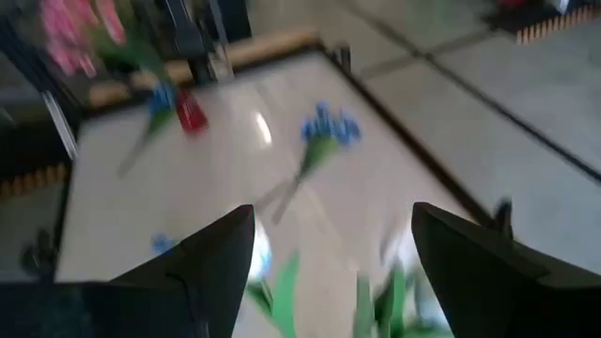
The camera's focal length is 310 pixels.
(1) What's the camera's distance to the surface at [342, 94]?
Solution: Roughly 79.6 centimeters.
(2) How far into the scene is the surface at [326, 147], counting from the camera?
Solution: Somewhere near 66.4 centimeters.
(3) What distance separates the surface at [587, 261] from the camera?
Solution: The depth is 127.2 centimeters.
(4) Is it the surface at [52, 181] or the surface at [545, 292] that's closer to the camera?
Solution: It looks like the surface at [545, 292] is nearer.
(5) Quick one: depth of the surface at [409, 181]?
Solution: Maybe 59.9 centimeters.
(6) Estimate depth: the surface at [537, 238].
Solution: It's roughly 135.3 centimeters from the lens.
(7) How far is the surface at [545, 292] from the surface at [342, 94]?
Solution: roughly 77.4 centimeters
